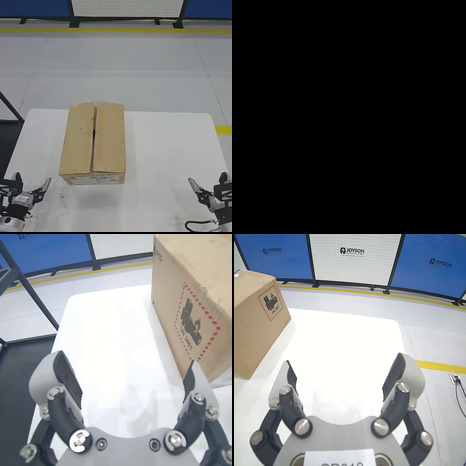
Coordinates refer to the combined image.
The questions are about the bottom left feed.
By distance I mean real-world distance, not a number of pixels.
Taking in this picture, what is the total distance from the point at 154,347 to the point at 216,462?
0.814 feet

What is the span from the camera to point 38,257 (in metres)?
1.92

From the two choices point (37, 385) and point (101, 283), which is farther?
point (101, 283)

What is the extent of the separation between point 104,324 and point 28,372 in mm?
495

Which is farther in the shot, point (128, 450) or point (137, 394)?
point (137, 394)

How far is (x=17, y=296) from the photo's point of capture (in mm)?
1928

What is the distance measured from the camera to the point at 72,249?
6.138 feet

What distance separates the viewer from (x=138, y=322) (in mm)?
345

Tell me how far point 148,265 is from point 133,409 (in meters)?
2.23

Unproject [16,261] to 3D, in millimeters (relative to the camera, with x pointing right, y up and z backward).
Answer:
(-1467, 1300, -1932)

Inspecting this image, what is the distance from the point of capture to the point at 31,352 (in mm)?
695

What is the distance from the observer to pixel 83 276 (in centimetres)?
196.3

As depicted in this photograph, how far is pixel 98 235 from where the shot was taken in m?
1.75

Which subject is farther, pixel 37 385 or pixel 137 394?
pixel 137 394

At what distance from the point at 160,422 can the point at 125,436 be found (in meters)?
0.06

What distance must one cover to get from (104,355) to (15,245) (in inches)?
96.93

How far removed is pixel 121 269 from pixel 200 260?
2084 millimetres

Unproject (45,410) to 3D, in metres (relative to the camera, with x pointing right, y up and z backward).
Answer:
(-0.050, -0.043, -0.091)

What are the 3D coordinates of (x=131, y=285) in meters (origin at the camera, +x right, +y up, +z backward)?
(0.200, 0.825, -1.640)

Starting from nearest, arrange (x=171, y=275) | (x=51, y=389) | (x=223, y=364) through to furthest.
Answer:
1. (x=51, y=389)
2. (x=223, y=364)
3. (x=171, y=275)

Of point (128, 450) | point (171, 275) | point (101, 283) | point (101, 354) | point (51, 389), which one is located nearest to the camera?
point (128, 450)

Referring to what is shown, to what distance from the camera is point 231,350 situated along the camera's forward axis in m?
0.11

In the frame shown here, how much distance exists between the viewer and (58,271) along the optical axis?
210.8 cm
